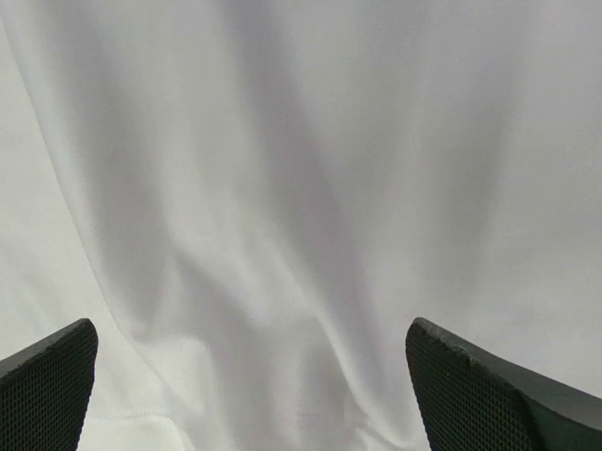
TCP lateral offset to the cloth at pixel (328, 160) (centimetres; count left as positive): -2.8
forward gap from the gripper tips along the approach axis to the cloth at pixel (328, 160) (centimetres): 7.7
